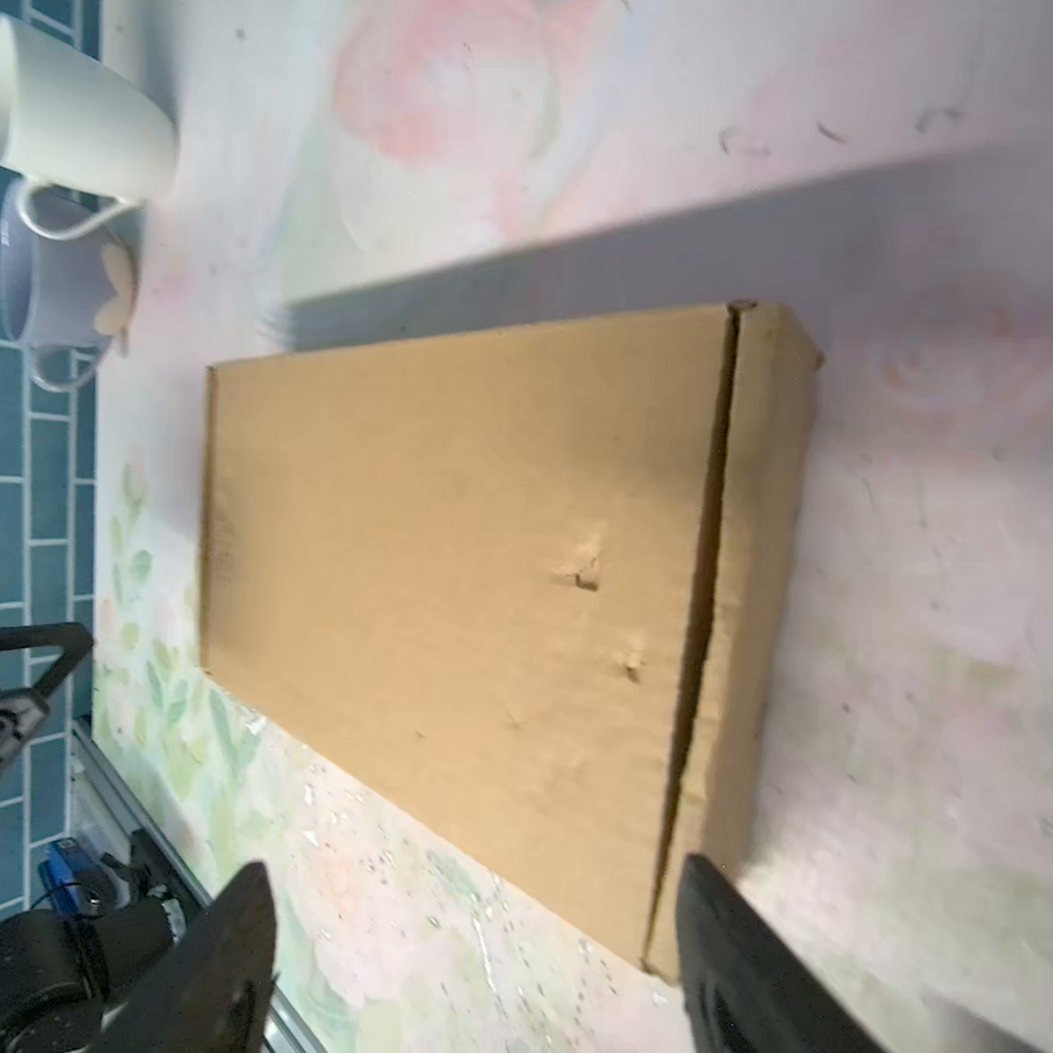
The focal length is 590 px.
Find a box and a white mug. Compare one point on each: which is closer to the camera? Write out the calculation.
Box: pixel (500, 517), depth ≈ 18.4 cm
White mug: pixel (79, 129), depth ≈ 39.8 cm
Compare the depths: 18.4 < 39.8
Closer: box
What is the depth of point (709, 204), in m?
0.195
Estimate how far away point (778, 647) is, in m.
0.187
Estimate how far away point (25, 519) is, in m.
0.629
